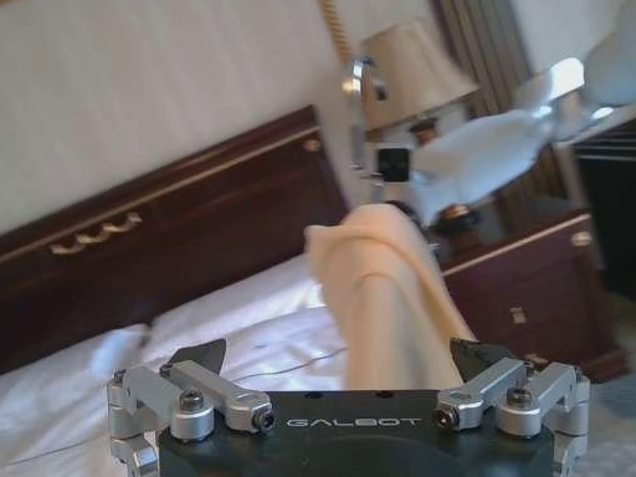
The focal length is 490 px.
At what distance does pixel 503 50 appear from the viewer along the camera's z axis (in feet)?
6.39

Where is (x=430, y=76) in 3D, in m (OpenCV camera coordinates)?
(0.371, -0.536, 1.616)

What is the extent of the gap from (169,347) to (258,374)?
19.24 inches

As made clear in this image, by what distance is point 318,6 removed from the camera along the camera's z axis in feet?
6.11

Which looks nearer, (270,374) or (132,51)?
(270,374)

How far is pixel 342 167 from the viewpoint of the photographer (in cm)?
197.3

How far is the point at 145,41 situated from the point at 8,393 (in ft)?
4.52

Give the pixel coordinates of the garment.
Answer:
(391,298)

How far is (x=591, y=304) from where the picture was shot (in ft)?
5.24

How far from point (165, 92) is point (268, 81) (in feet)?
1.31

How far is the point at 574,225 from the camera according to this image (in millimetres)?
1515

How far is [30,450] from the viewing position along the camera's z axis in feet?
3.79

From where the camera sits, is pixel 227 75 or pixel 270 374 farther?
pixel 227 75

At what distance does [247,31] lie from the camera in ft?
6.08

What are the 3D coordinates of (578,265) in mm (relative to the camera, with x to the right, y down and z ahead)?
(826, 85, 1556)

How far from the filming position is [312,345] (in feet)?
3.83

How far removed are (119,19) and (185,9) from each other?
0.815 feet

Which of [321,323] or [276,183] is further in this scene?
[276,183]
